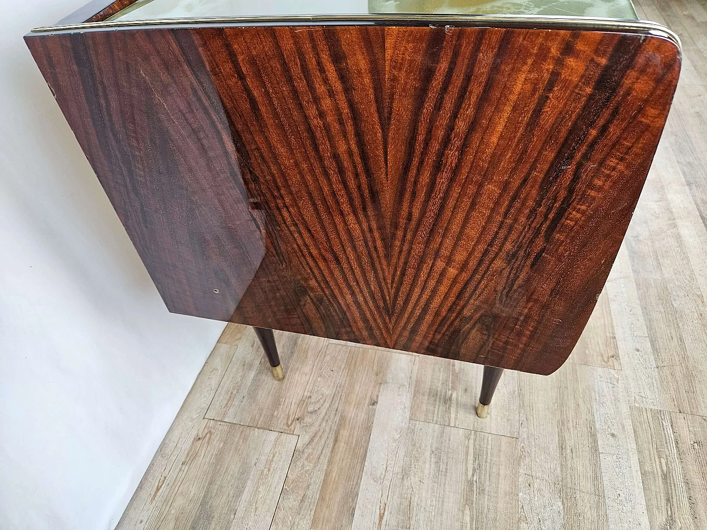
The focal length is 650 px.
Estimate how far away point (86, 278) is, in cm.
71.3
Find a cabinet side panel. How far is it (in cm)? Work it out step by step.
Location: (161, 159)
Edge pixels: (95, 32), (235, 307)
Size in pixels = √((235 - 95)² + (307 - 32)²) = 309 px
True size ≈ 28.0 cm
Distance from the camera = focal length × true size / size in pixels = 650 × 28.0 / 309 = 58.9 cm
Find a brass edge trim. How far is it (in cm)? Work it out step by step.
Location: (381, 18)
Edge pixels: (35, 28), (679, 38)
Size in pixels = √((679 - 35)² + (38 - 28)²) = 644 px
True size ≈ 46.4 cm
Distance from the camera = focal length × true size / size in pixels = 650 × 46.4 / 644 = 46.8 cm
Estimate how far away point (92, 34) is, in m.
0.537
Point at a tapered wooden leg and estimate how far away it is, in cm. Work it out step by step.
Location: (270, 351)
Edge pixels: (262, 328), (281, 380)
Size in pixels = √((281 - 262)² + (380 - 328)²) = 55 px
True size ≈ 7.5 cm
Distance from the camera = focal length × true size / size in pixels = 650 × 7.5 / 55 = 88.6 cm
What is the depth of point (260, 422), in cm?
87.7
